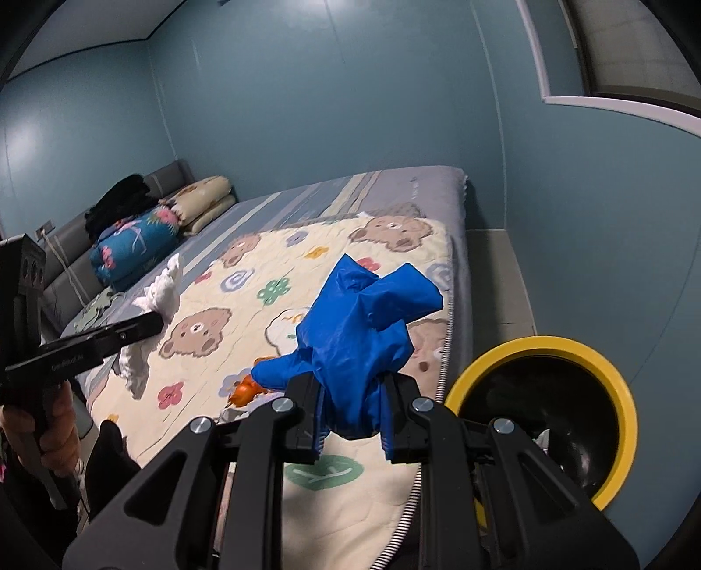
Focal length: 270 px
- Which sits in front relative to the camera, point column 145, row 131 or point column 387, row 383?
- point column 387, row 383
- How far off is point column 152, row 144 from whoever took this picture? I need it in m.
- approx. 1.79 m
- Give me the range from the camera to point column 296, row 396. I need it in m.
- approx. 0.09 m
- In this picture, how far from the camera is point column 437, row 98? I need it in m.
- approx. 1.25 m
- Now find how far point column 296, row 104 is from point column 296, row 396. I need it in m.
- approx. 1.94 m
